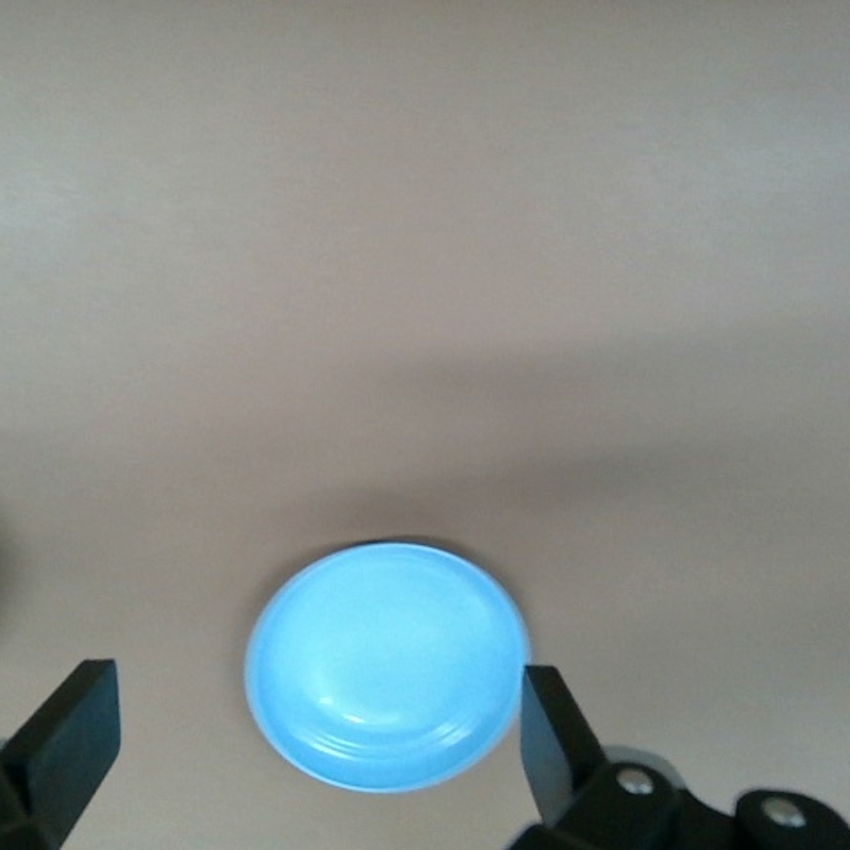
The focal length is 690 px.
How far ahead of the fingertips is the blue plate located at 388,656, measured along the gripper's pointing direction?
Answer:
About 0.320 m.
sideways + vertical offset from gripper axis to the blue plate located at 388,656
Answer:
You'd move 0.027 m to the right and 0.145 m down.
